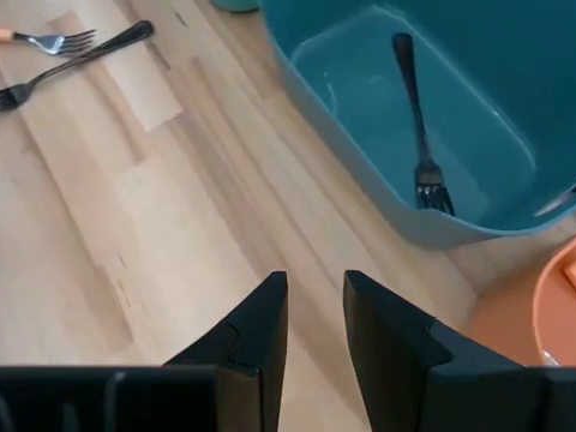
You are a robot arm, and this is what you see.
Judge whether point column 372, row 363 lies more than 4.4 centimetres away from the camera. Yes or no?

Yes

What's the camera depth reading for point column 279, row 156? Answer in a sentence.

It's about 35.5 centimetres away.

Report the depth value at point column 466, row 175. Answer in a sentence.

Its depth is about 34.5 centimetres.

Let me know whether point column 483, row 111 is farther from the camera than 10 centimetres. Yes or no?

Yes

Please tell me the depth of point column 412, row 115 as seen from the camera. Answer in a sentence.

It's 36.5 centimetres away.

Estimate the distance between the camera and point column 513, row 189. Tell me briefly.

Depth: 33.9 centimetres.

